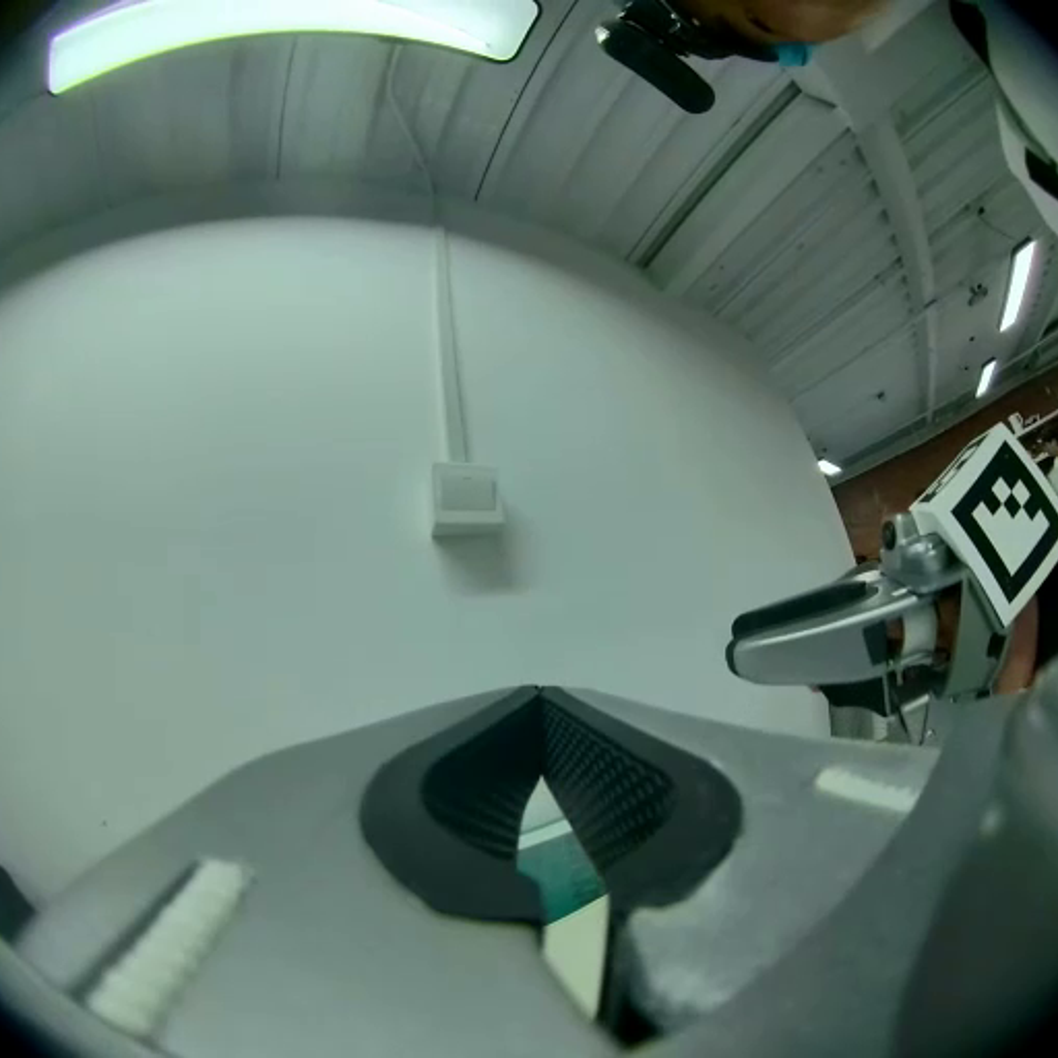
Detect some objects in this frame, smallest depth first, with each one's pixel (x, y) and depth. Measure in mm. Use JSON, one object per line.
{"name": "white wall switch box", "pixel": [465, 496], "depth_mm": 360}
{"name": "white cable conduit", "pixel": [453, 410], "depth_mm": 439}

